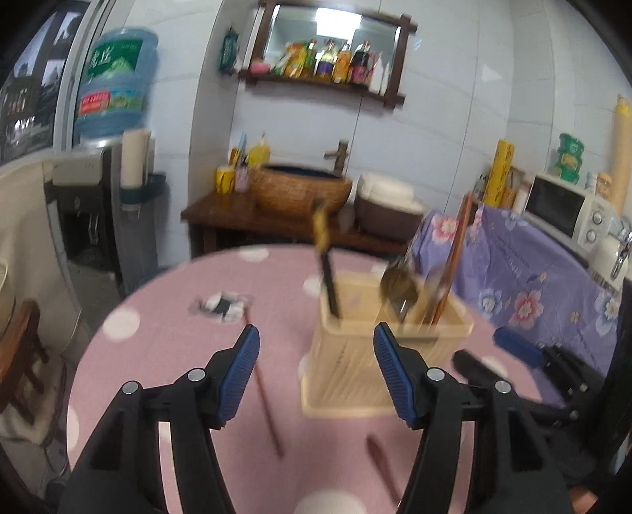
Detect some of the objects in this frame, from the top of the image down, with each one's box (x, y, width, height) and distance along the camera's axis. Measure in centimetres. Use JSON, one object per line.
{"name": "woven brown basin", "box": [250, 164, 102, 53], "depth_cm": 73.8}
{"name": "brown wooden chopstick", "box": [431, 193, 41, 132], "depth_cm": 22.9}
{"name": "black and yellow utensil", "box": [312, 199, 28, 120], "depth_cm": 18.2}
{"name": "metal ladle", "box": [380, 241, 39, 82], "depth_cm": 21.4}
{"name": "beige plastic utensil holder", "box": [301, 273, 173, 145], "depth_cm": 20.5}
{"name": "brown wooden chopstick", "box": [244, 304, 41, 155], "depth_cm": 21.8}

